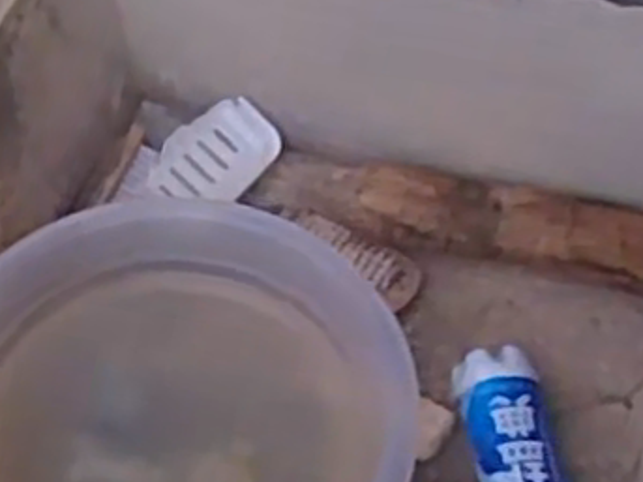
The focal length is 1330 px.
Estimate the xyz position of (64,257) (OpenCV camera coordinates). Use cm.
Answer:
(-19.7, 1.3, 101.2)

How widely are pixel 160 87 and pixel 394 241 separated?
267 millimetres

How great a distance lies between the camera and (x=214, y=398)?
1034mm

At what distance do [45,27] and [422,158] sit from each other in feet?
1.076

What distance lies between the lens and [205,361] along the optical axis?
1.044 metres

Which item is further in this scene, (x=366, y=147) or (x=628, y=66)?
(x=366, y=147)

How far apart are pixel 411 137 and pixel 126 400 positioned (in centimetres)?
32.6

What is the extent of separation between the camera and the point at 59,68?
1.096m

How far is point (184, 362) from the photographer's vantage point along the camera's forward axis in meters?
1.038

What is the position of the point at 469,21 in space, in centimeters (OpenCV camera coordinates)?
(11.3, -16.9, 105.7)

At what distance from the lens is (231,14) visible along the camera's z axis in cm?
111.5

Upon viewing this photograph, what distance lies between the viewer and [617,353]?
1070mm

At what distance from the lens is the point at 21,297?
0.998 metres

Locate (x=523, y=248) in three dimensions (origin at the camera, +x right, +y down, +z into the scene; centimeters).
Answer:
(15.9, 0.7, 107.3)

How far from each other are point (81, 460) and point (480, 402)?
0.967ft

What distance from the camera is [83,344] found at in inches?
39.79

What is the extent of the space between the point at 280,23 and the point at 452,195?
0.200 m

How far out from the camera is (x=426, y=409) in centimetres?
102.7

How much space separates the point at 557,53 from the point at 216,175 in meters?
0.302
